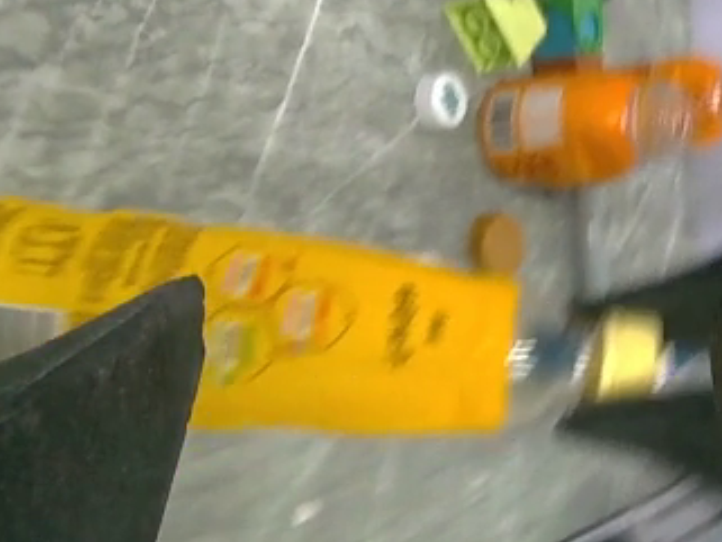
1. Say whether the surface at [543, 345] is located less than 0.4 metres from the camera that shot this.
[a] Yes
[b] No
a
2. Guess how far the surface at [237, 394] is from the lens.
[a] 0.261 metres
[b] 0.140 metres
a
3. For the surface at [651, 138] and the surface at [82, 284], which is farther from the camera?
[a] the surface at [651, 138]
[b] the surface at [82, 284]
a
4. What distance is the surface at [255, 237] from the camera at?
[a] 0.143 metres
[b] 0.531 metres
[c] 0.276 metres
c
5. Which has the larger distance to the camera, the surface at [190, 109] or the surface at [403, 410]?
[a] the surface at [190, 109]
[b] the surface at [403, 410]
a
